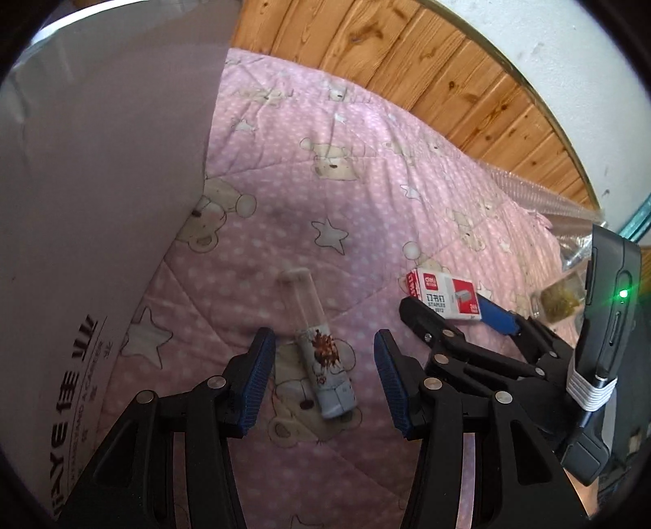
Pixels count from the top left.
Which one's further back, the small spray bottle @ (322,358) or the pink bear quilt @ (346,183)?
the pink bear quilt
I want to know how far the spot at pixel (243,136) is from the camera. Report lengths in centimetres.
18.3 centimetres
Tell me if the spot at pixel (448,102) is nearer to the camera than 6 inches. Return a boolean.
false
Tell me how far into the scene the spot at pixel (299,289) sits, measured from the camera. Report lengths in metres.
0.139 metres
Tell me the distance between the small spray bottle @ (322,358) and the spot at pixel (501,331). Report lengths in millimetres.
152 millimetres
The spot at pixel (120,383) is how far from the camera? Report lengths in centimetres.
7.9 centimetres
